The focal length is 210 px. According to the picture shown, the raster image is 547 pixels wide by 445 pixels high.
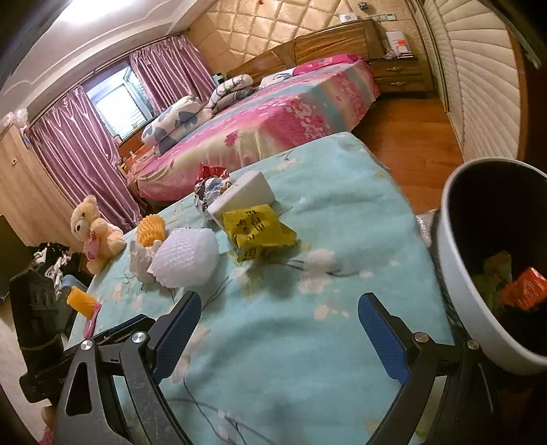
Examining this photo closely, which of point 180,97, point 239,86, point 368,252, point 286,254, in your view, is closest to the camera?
point 368,252

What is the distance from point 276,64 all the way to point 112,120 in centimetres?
232.4

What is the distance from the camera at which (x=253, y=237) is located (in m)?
0.175

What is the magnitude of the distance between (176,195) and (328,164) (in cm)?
115.2

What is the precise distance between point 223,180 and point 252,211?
5.77 inches

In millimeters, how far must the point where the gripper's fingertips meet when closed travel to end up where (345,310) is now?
50

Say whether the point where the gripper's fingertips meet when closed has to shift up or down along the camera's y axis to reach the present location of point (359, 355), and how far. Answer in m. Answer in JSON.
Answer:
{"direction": "down", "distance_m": 0.039}

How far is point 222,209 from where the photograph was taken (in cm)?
22.9

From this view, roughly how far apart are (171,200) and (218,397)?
1378 millimetres

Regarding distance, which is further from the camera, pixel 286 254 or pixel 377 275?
pixel 286 254

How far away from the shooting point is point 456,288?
0.283 feet

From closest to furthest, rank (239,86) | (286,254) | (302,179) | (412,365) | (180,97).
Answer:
(412,365), (286,254), (302,179), (239,86), (180,97)

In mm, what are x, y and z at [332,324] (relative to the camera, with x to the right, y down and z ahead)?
(38, 61, 136)

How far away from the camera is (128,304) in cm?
27.8

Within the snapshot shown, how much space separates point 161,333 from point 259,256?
14.3 centimetres

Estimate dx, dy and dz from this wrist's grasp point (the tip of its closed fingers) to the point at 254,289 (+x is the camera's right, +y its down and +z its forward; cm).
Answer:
(-2.2, 1.1, 5.8)

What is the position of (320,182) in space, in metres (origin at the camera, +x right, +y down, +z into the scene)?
(0.052, -0.066, 0.249)

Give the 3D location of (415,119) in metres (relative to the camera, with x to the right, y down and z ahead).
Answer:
(0.973, -0.830, 1.090)

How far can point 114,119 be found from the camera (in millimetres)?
1957

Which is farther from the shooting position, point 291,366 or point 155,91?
point 155,91

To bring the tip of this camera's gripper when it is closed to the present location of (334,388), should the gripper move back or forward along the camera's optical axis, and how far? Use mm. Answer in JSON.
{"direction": "back", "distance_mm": 24}

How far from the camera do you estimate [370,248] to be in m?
0.161

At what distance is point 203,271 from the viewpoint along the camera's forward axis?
200mm

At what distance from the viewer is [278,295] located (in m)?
0.172

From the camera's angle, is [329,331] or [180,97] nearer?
[329,331]

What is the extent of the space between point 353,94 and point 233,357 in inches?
56.00

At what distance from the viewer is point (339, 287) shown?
6.00 inches
